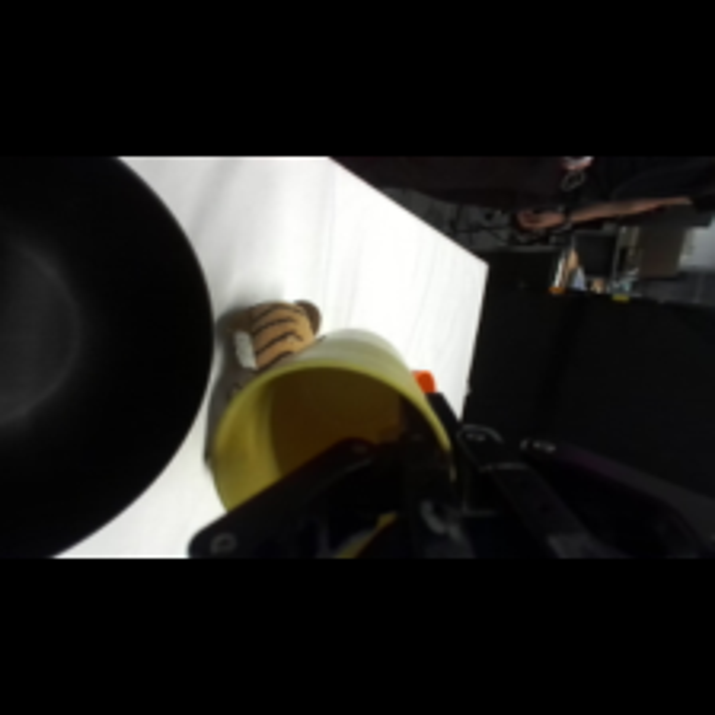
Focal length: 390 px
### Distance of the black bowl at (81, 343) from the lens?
20.4 centimeters.

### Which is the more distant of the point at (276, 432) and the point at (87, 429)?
The point at (87, 429).

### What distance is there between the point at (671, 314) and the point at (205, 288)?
163.1 centimeters.

